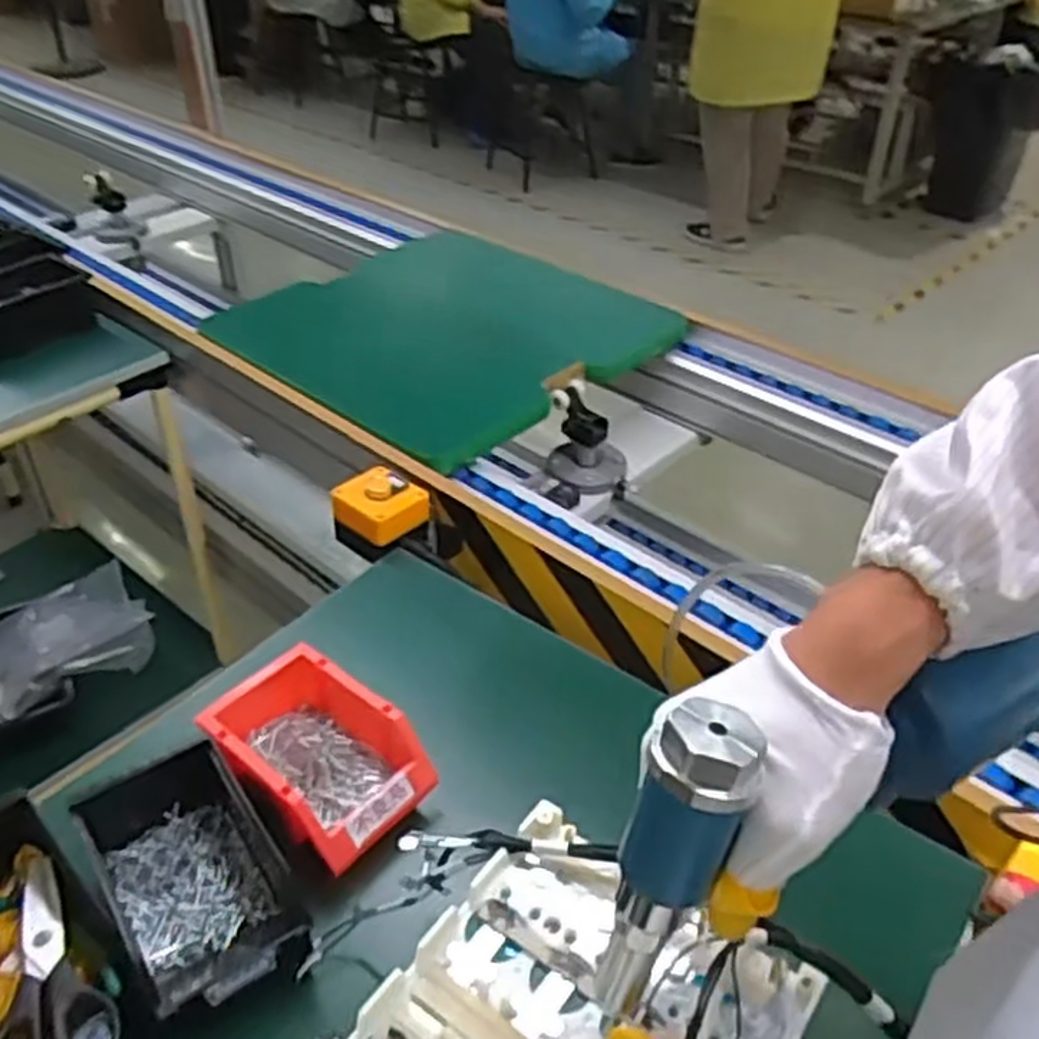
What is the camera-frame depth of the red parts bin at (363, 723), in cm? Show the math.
Edge pixels: (256, 672), (392, 830)
True size across the view ~ 15.8 cm
Size in the image = sqrt((392 - 256)**2 + (830 - 672)**2) = 208 px
Focal length ~ 950 px
Depth = focal length * true size / size in the image = 950 * 15.8 / 208 = 72.2 cm
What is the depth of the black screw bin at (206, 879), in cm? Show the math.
Edge pixels: (143, 768), (244, 989)
True size across the view ~ 16.6 cm
Size in the image = sqrt((244 - 143)**2 + (989 - 768)**2) = 243 px
Depth = focal length * true size / size in the image = 950 * 16.6 / 243 = 64.9 cm
